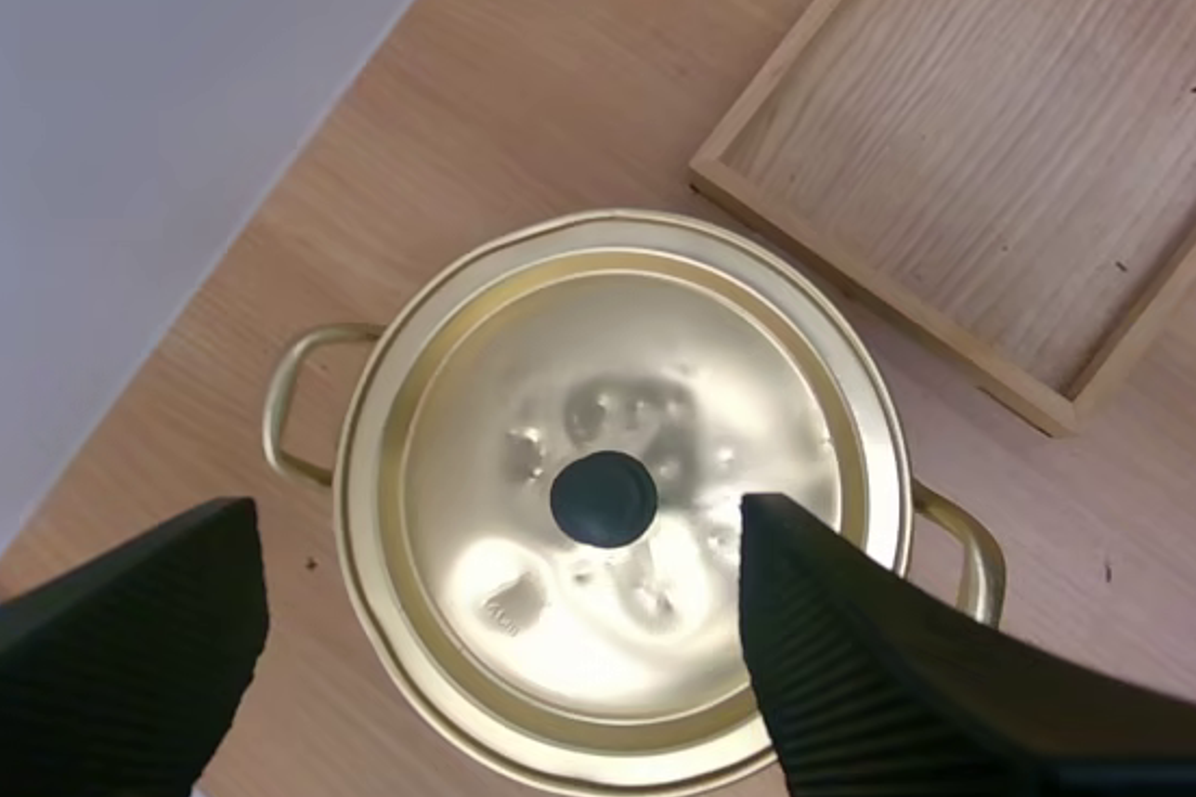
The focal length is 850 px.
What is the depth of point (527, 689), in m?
0.249
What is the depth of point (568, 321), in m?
0.259
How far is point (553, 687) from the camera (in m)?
0.247
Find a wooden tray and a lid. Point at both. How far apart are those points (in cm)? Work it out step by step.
Wooden tray: at (999, 133), depth ≈ 30.3 cm
Lid: at (566, 419), depth ≈ 25.0 cm
Offset across the image ≈ 18.3 cm
Depth offset = 30.3 − 25.0 = 5.3 cm
Distance = √(offset across the image² + depth offset²) = √(18.3² + 5.3²) = 19.1 cm
